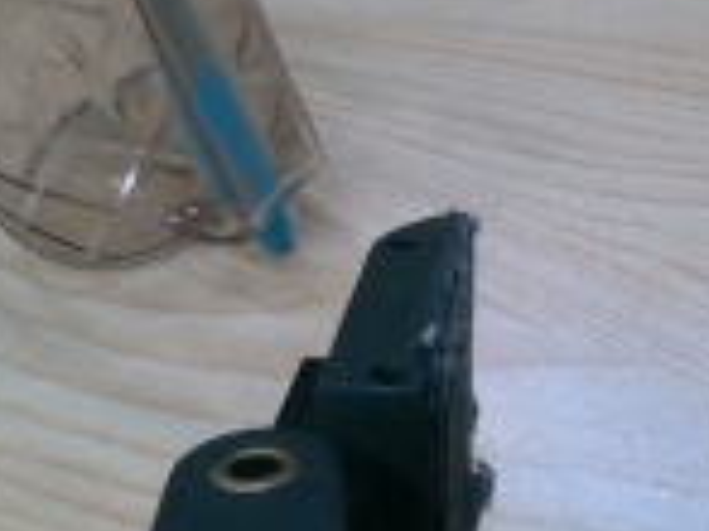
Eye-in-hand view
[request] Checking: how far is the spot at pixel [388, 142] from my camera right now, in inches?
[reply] I'd say 9.5 in.
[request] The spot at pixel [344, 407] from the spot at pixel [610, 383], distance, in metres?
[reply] Roughly 0.116 m in a straight line.
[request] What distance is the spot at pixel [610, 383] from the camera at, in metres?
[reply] Somewhere near 0.182 m.
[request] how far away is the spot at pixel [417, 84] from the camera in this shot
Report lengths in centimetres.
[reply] The spot at pixel [417, 84] sits about 25.0 cm away.
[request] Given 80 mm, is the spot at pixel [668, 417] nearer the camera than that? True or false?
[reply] false
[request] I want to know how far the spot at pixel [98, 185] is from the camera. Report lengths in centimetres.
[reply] The depth is 22.2 cm.
